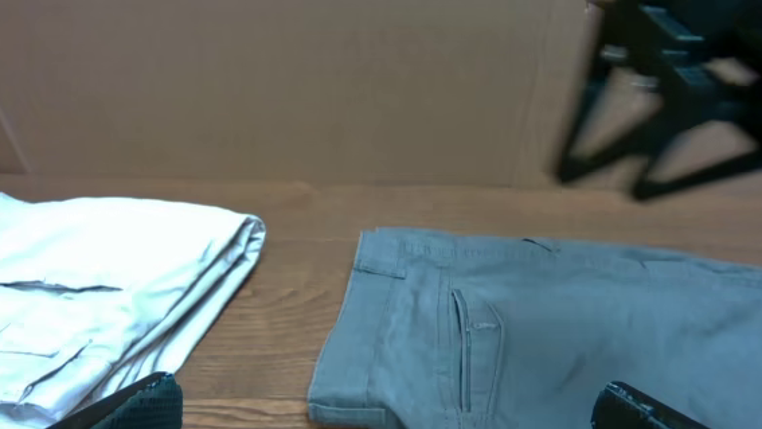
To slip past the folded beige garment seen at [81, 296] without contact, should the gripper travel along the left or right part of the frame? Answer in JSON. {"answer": "right"}
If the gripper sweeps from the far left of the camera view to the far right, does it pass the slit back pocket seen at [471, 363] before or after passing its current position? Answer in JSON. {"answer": "after"}
